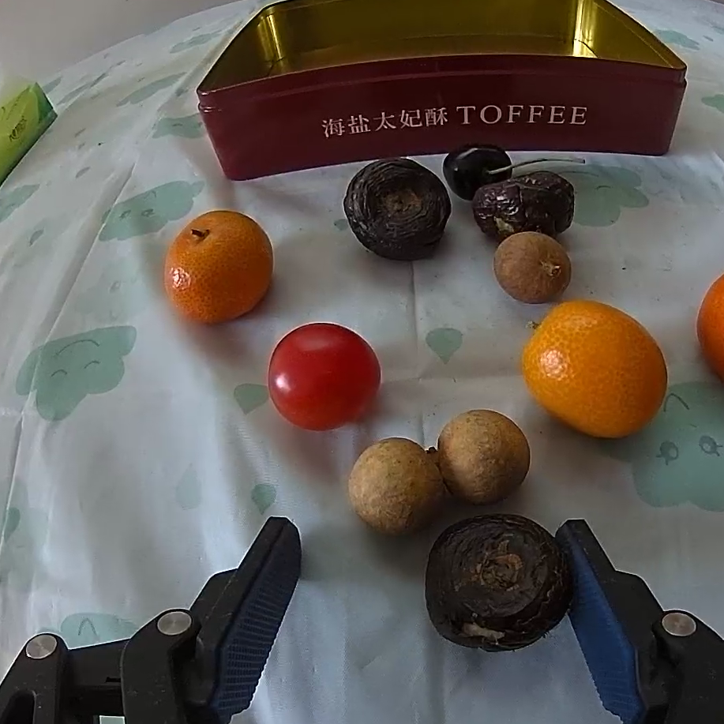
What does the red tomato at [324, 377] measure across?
In reality, the red tomato at [324, 377] is 31 mm wide.

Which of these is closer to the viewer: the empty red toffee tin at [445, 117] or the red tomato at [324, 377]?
Comparing the empty red toffee tin at [445, 117] with the red tomato at [324, 377], the nearer to the camera is the red tomato.

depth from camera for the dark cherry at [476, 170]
In camera coordinates, the dark cherry at [476, 170] has a depth of 174 mm.

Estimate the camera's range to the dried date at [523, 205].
Seen from the camera, the dried date at [523, 205] lies at a depth of 152 mm.

